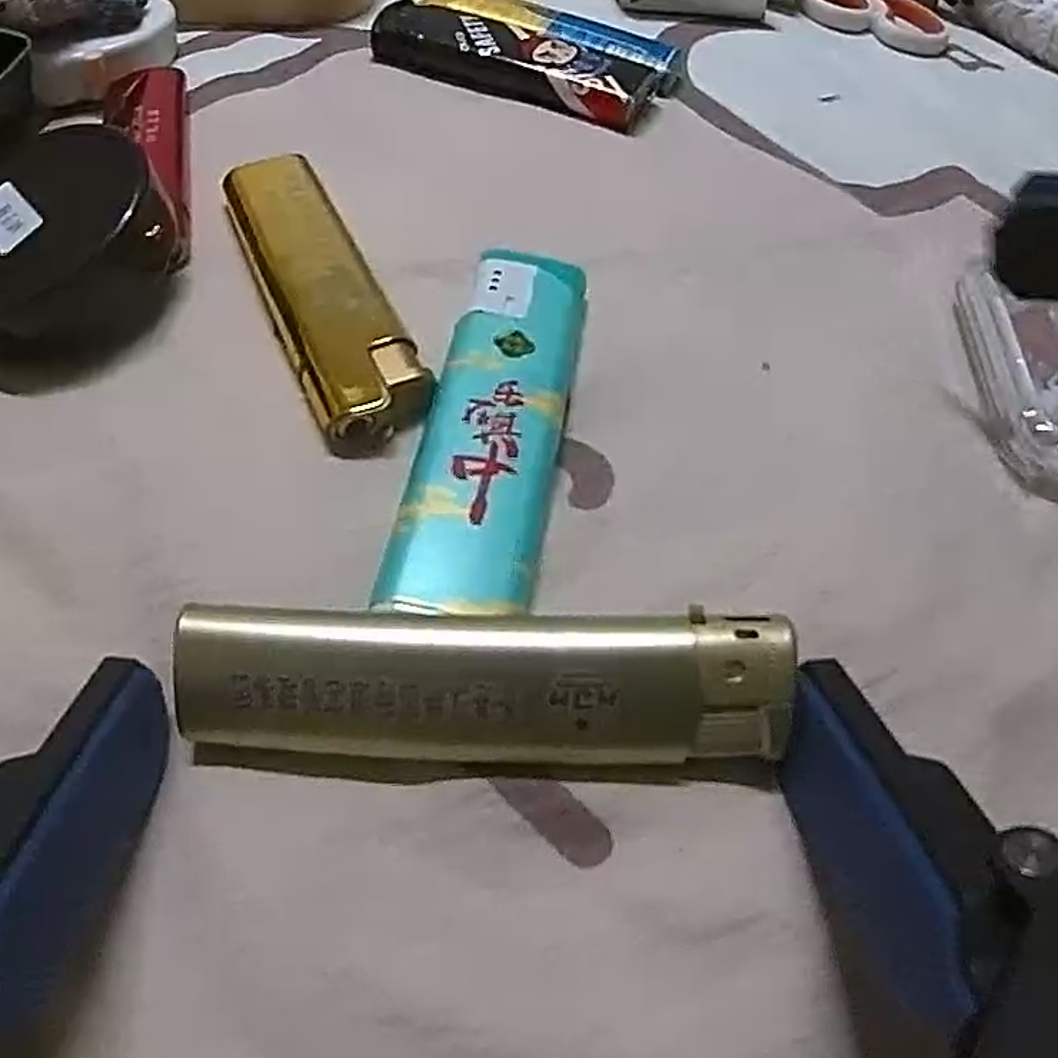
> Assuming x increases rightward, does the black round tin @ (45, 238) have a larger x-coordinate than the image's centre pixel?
no
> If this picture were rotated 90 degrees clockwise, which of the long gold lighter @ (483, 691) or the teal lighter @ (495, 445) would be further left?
the long gold lighter
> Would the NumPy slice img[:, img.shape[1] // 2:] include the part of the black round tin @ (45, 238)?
no
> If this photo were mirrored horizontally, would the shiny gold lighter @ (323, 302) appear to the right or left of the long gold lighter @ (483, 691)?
right
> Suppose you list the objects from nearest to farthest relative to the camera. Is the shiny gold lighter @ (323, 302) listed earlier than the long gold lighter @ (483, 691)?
no
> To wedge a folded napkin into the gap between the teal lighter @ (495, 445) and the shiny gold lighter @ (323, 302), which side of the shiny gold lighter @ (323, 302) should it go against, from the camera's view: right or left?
right
